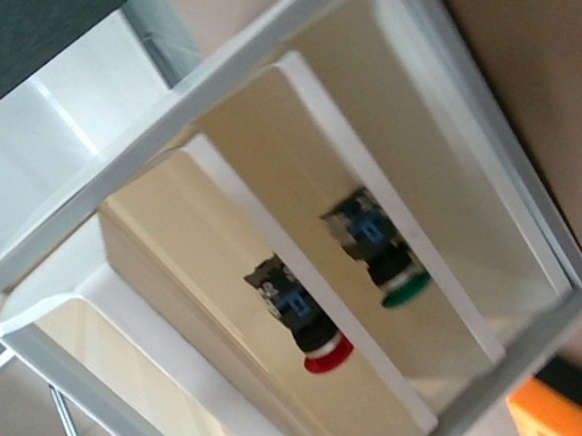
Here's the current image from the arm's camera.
larger camera distance the surface at (60, 287) or the surface at (411, 12): the surface at (411, 12)
deeper object, the surface at (204, 146) vs the red-capped button: the red-capped button
the surface at (285, 44) distance from viewpoint: 31cm
